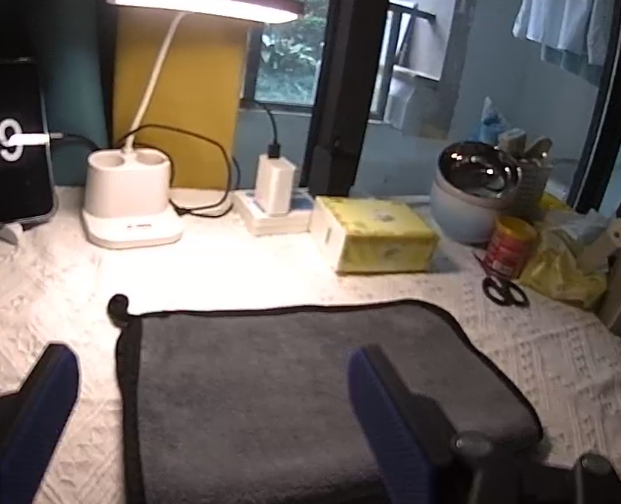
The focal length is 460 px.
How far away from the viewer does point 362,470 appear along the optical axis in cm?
24.9

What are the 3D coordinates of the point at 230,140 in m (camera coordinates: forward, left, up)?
(0.513, 0.090, 0.128)

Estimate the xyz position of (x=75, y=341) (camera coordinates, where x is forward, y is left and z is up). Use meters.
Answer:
(0.307, 0.173, -0.069)

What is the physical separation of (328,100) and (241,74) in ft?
0.829

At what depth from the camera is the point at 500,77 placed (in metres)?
2.324

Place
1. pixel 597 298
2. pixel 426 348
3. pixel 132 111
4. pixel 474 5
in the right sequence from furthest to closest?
pixel 474 5 → pixel 597 298 → pixel 132 111 → pixel 426 348

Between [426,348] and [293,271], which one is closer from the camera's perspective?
[426,348]

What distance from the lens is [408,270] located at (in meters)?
0.511

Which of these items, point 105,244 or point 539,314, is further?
point 539,314

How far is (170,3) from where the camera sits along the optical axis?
0.945 feet

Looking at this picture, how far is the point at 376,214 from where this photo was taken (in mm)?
509

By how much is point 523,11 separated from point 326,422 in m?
2.130

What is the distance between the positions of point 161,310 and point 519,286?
423mm

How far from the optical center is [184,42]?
1.380ft

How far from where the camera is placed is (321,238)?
0.510 meters

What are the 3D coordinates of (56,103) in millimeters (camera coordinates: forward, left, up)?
(422, 267, 163)

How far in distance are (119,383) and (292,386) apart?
0.392ft

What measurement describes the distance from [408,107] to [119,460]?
2.341 m

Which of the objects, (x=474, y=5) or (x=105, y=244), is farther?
(x=474, y=5)

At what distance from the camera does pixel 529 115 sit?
2.363m

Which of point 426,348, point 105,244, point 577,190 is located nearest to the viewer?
point 426,348

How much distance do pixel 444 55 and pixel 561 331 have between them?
2106mm

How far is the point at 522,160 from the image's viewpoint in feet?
2.070
